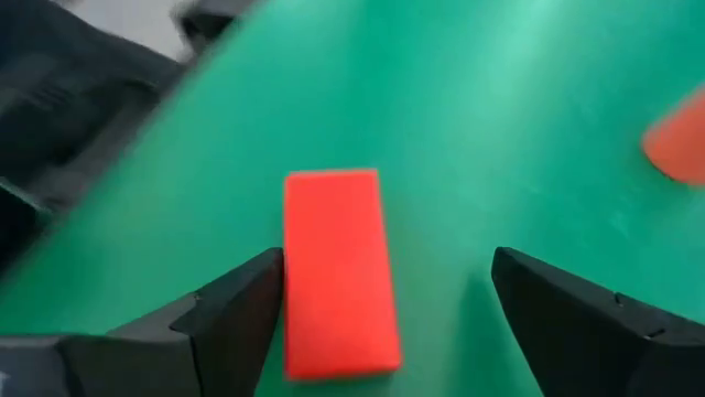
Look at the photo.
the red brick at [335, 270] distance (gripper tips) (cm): 2.1
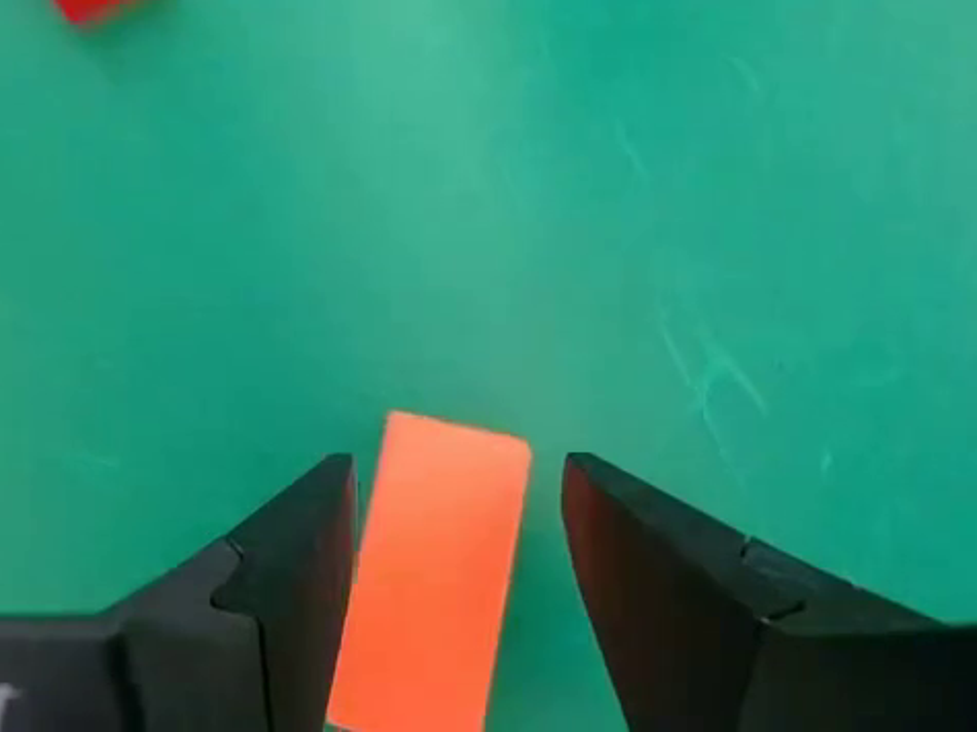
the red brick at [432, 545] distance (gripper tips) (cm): 3.0
